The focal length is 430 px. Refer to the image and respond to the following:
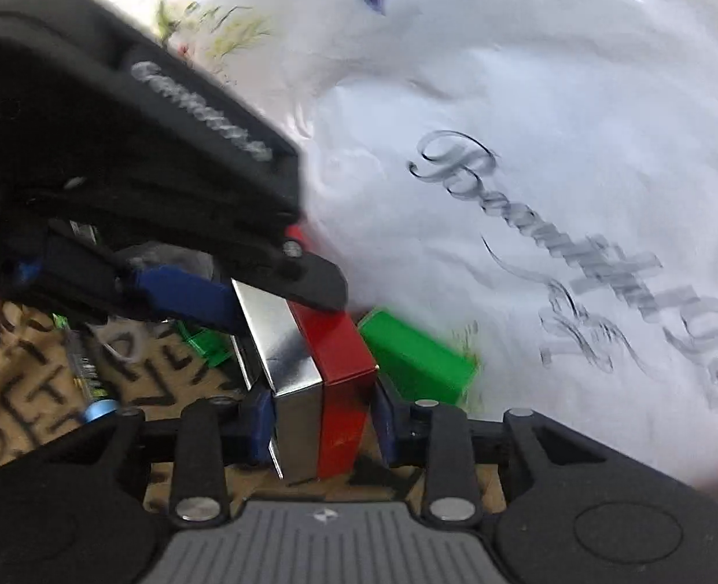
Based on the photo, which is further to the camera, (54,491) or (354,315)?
(354,315)

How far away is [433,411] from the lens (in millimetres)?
95

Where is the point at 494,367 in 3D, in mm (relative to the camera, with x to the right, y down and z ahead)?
(66, 37, 201)

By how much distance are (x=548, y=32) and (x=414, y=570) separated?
135 millimetres

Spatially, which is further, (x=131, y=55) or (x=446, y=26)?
(x=446, y=26)

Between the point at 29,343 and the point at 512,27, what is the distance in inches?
12.28

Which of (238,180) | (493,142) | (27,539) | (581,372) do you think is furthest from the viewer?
(581,372)

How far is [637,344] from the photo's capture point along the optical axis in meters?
0.14

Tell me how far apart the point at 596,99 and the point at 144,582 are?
0.15 metres

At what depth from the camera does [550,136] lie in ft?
0.41

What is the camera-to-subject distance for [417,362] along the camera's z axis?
204 mm

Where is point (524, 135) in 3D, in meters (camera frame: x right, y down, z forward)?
(0.056, -0.051, 0.130)

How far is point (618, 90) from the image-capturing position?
10.1 centimetres

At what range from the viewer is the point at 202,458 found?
0.07 m

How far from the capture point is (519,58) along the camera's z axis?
4.48 inches

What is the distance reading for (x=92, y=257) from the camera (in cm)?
11.5

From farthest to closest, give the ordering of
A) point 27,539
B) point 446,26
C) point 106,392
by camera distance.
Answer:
point 106,392
point 446,26
point 27,539

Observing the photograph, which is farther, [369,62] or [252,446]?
[369,62]

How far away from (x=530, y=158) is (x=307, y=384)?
0.338 ft

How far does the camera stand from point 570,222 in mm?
139

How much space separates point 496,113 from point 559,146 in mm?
24

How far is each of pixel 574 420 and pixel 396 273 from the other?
0.12m

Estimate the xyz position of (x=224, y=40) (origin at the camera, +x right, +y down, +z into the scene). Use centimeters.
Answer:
(-5.9, -11.3, 16.4)
